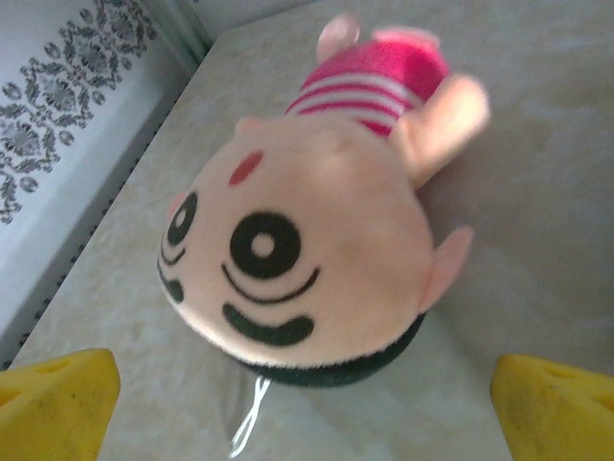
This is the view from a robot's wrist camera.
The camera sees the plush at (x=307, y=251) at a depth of 10.6 centimeters.
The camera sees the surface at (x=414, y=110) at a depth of 15.4 centimeters.
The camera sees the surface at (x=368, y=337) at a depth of 10.3 centimeters.
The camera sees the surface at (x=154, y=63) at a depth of 45.5 centimeters.
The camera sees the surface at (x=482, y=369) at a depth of 14.6 centimeters.
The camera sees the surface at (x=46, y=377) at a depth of 7.5 centimeters.
